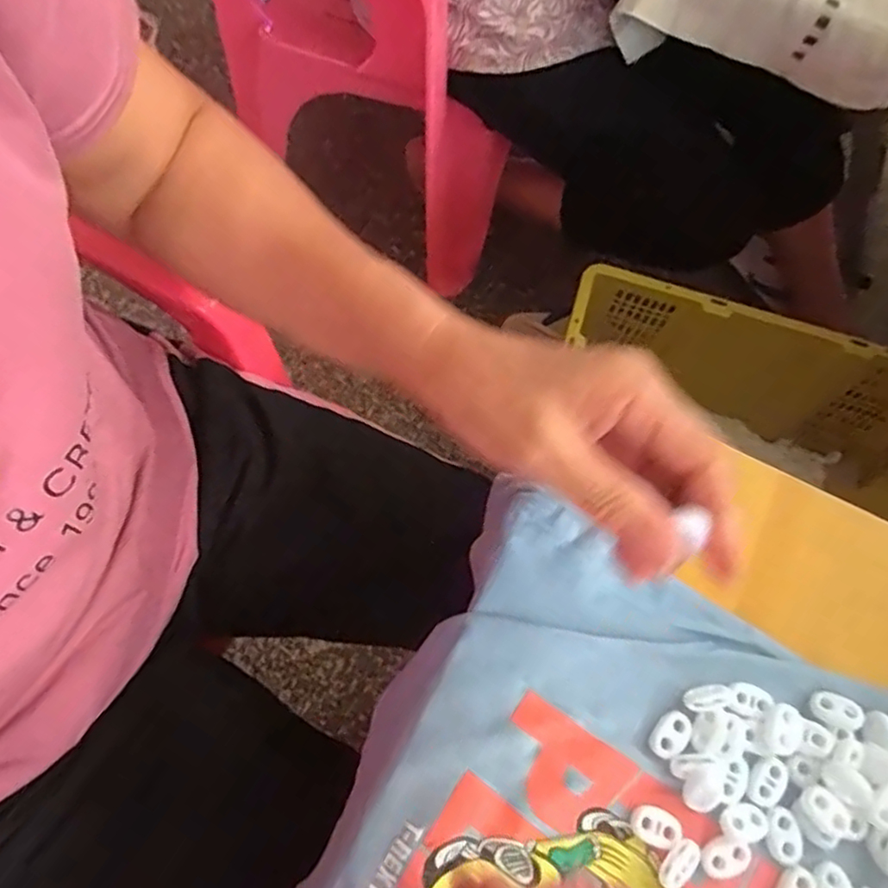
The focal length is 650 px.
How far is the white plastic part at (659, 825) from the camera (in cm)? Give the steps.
Opposite edges: (632, 811), (679, 841)
Physical span ≈ 2.5 cm
Span in pixels = √((679 - 632)² + (841 - 811)²) = 56 px
Distance from the camera = focal length × physical span / span in pixels = 650 × 2.5 / 56 = 29.0 cm
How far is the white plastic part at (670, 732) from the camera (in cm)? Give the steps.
Opposite edges: (685, 714), (657, 756)
Physical span ≈ 2.4 cm
Span in pixels = √((685 - 657)² + (756 - 714)²) = 50 px
Distance from the camera = focal length × physical span / span in pixels = 650 × 2.4 / 50 = 31.2 cm
